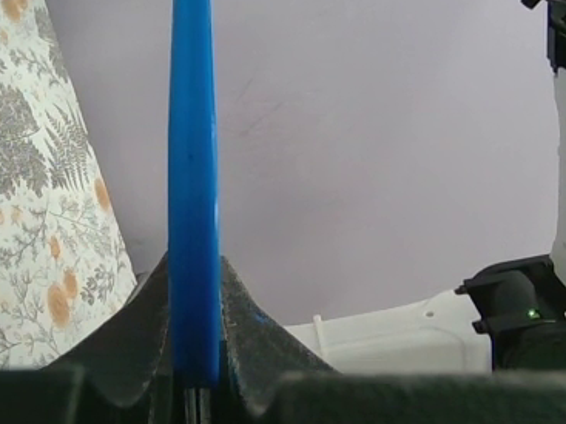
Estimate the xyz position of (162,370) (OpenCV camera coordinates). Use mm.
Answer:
(-16, 20, 77)

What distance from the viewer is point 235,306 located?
0.10 m

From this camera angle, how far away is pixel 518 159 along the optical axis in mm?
803

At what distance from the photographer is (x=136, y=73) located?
73.6 cm

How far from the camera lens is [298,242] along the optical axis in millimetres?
816

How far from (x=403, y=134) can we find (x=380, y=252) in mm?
159

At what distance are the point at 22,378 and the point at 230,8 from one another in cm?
74.0

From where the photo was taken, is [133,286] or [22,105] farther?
[133,286]

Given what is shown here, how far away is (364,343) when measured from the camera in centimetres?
50.4

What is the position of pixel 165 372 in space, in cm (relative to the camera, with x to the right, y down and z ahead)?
(-1.5, 2.1, 7.7)

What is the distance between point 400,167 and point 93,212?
38.9 cm

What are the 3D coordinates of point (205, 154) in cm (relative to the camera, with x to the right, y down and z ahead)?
(-1.1, -0.8, 8.6)

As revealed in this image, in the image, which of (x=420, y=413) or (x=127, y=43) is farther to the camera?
(x=127, y=43)

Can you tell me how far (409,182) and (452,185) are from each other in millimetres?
56

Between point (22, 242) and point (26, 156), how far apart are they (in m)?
0.09

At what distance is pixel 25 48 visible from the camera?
580 mm

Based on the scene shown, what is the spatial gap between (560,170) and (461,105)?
1.097 ft

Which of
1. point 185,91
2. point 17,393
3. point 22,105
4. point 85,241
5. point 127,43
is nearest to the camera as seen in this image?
point 17,393

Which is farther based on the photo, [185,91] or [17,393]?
[185,91]

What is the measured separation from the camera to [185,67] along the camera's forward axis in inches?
3.55

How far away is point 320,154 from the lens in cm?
78.2

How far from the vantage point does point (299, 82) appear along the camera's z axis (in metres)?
0.75

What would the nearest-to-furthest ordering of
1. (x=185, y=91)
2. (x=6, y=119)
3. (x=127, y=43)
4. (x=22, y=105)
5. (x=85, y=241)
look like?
(x=185, y=91) → (x=6, y=119) → (x=22, y=105) → (x=85, y=241) → (x=127, y=43)
